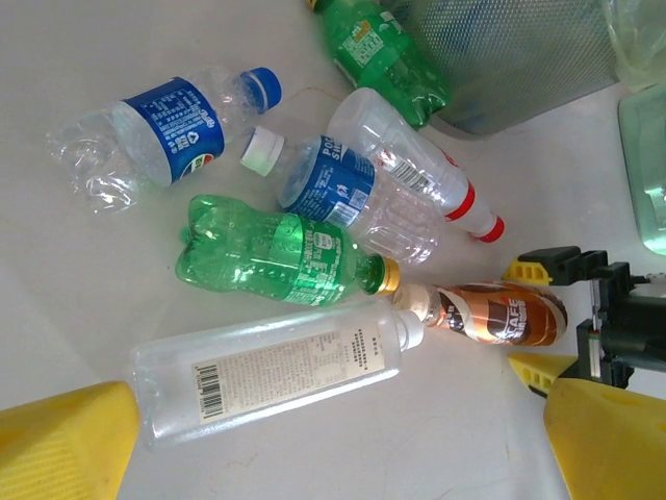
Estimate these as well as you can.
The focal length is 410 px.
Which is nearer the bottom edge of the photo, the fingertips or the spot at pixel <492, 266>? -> The fingertips.
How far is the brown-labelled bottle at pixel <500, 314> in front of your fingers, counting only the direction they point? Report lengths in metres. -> 0.226 m.
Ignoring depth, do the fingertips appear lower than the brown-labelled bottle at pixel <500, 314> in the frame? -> Yes.
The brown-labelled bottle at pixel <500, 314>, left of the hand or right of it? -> Right.
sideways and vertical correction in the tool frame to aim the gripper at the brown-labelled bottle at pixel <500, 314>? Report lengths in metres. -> 0.141 m right / 0.131 m down.
